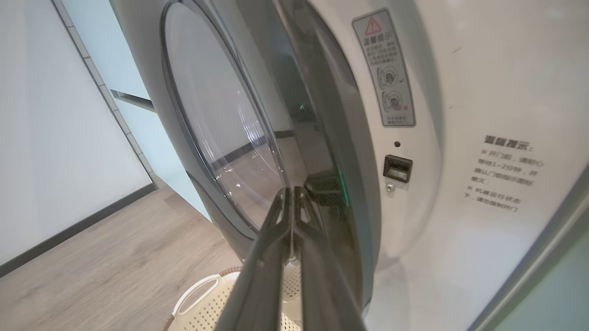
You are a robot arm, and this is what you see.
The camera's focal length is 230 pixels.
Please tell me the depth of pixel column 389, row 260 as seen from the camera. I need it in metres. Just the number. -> 0.212
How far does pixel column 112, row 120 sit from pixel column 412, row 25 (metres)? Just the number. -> 1.109
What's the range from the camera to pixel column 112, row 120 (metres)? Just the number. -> 0.885
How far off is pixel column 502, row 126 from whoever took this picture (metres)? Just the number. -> 0.104
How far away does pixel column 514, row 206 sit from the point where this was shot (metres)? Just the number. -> 0.117
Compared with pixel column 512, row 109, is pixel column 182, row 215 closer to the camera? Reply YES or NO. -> NO
